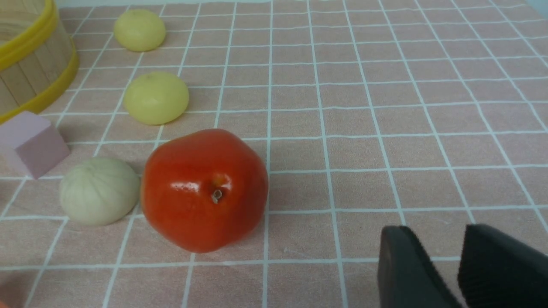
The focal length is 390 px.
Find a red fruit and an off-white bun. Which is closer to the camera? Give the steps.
Red fruit: pixel (204, 190), depth ~ 21.3 cm
Off-white bun: pixel (99, 191), depth ~ 26.5 cm
Compare the depths: 21.3 < 26.5
Answer: red fruit
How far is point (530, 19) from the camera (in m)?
0.494
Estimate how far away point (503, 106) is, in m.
0.372
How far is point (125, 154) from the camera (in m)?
0.335
